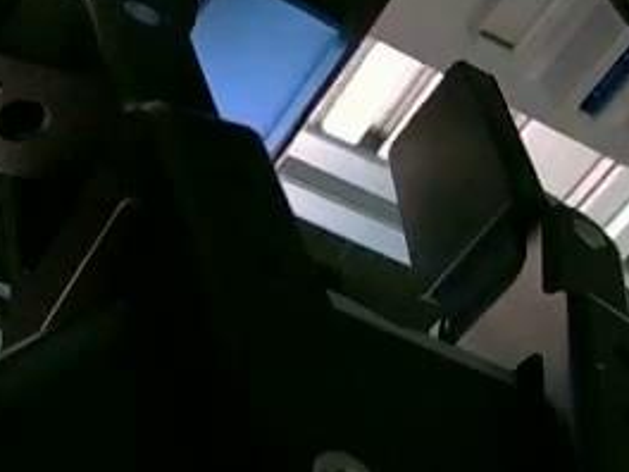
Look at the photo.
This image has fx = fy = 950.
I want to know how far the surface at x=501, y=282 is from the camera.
121 millimeters

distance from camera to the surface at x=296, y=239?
84 millimeters

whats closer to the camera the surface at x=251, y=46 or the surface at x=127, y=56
the surface at x=127, y=56

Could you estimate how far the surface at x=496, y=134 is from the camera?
135 millimeters

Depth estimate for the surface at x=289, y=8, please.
130 millimeters

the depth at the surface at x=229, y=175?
87 millimeters

